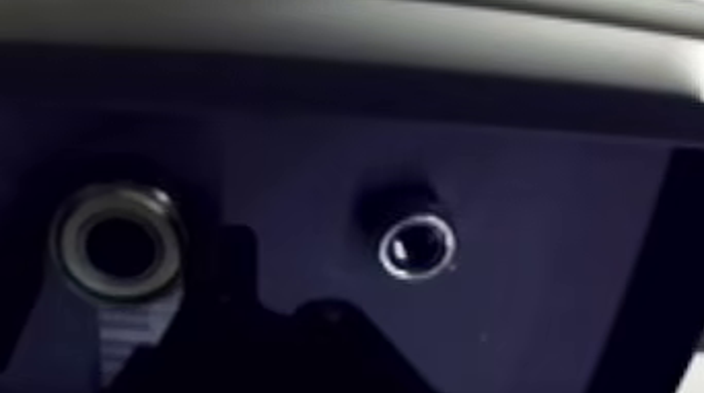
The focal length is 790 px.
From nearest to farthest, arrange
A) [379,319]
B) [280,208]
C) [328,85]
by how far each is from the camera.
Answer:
[328,85]
[280,208]
[379,319]

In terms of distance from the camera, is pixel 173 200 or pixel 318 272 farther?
pixel 318 272

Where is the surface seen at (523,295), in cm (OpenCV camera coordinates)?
(4.6, 2.6, 20.5)

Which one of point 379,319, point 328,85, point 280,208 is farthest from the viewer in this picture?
point 379,319

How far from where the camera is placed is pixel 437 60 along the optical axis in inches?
6.94

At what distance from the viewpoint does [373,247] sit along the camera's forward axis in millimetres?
191

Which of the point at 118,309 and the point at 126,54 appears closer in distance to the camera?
the point at 126,54

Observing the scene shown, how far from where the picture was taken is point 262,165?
0.581ft

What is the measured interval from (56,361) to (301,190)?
83mm

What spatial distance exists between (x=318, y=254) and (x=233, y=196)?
25 mm

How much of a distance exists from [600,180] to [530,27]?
1.69 inches

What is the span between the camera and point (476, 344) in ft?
0.69

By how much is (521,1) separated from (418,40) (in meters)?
0.03

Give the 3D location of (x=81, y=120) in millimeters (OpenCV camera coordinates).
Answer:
(-60, -17, 167)

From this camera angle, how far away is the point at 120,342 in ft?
0.65

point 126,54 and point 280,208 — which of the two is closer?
point 126,54

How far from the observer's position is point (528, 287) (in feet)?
0.67

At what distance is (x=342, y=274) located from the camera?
194mm

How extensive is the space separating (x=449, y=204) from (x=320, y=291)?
39 mm

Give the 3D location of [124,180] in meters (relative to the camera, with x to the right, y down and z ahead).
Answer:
(-0.050, -0.003, 0.169)

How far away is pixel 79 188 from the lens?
16.8 cm

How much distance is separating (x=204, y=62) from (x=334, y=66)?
0.092 feet

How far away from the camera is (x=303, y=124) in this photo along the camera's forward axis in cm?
17.3
